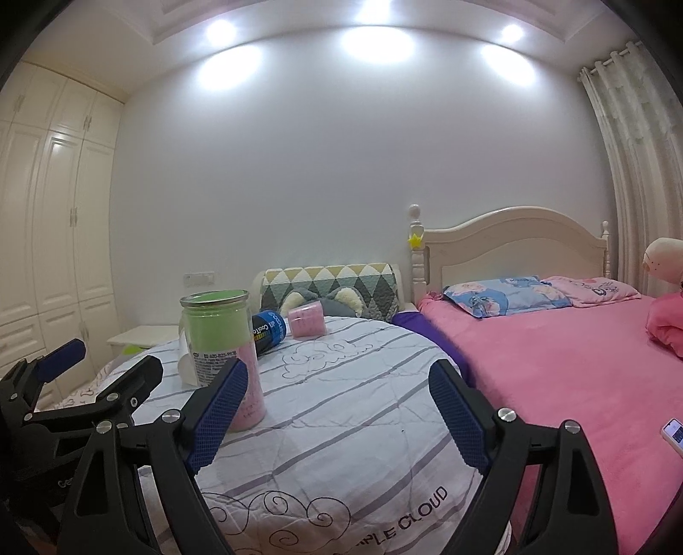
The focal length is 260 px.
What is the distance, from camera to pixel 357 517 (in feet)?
0.422

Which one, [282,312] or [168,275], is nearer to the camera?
[282,312]

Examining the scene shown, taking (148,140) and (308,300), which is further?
(148,140)

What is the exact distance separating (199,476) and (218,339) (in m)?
0.119

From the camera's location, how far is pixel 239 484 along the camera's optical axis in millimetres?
146

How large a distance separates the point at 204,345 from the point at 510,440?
0.220 m

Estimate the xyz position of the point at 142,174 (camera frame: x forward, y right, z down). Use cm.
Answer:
(139.5, -141.9, -86.5)

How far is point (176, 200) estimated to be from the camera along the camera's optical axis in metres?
1.417

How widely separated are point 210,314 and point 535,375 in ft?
2.251

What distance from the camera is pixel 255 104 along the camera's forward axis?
127.8 cm

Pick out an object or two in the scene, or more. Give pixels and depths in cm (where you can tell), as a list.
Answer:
- pink roll (306, 325): 49.6 cm
- pink bed (576, 363)
- phone (675, 431)

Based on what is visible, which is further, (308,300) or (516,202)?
(516,202)

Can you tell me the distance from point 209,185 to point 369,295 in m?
1.164

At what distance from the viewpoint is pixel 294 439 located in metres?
0.205

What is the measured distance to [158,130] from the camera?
1329mm

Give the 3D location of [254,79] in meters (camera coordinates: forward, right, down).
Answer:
(1.243, -0.537, -1.394)

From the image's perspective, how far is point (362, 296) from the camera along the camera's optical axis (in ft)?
4.019

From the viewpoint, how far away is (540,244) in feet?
4.183
